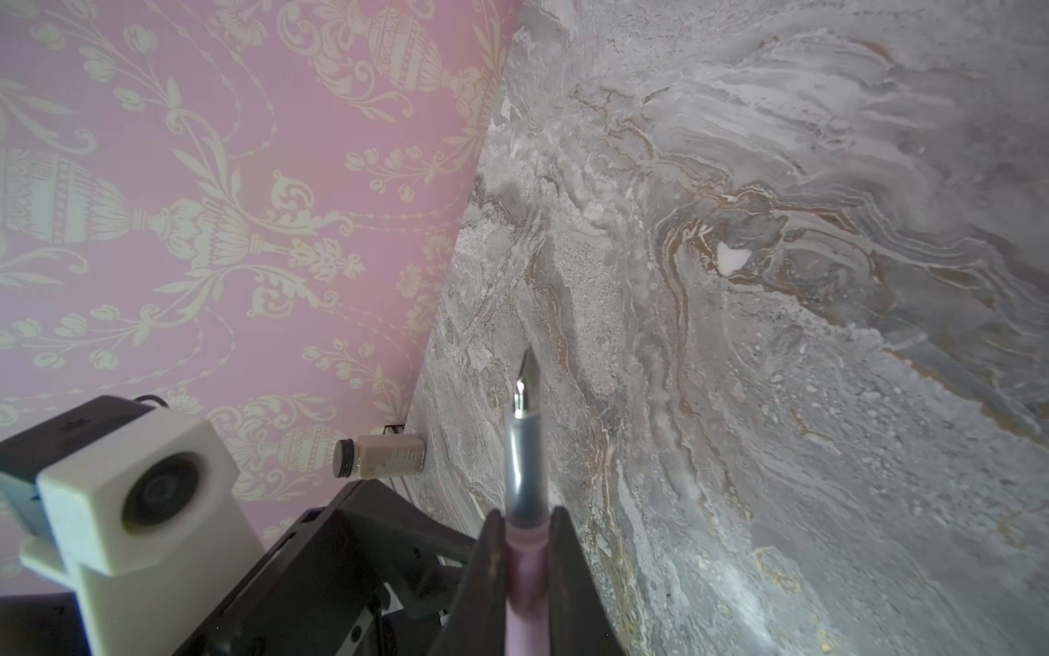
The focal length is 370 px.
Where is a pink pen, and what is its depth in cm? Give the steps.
Position in the image: (526, 511)
Edges: (505, 501), (548, 501)
Span in the image = 548 - 505 = 43 px
Physical span ~ 1.0 cm
Distance = focal length * physical span / span in the image = 370 * 1.0 / 43 = 8.6 cm
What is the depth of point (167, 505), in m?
0.111
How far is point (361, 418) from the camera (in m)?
0.616
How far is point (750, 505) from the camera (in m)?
0.202
